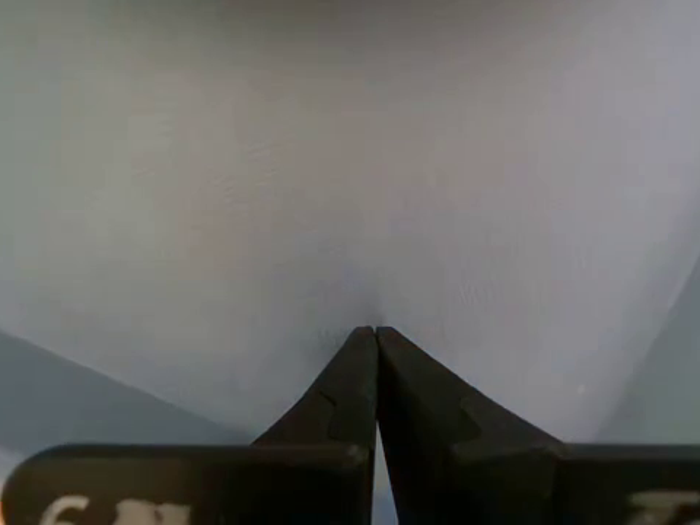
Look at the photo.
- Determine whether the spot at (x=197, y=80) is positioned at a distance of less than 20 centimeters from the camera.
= Yes.
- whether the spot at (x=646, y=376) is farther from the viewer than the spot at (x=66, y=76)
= Yes.
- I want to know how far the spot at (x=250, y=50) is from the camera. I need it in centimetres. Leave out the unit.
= 10.9
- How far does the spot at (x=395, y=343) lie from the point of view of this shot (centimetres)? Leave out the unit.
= 9.5
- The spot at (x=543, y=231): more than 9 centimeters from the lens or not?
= Yes.
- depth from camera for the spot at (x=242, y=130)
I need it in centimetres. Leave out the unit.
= 11.2
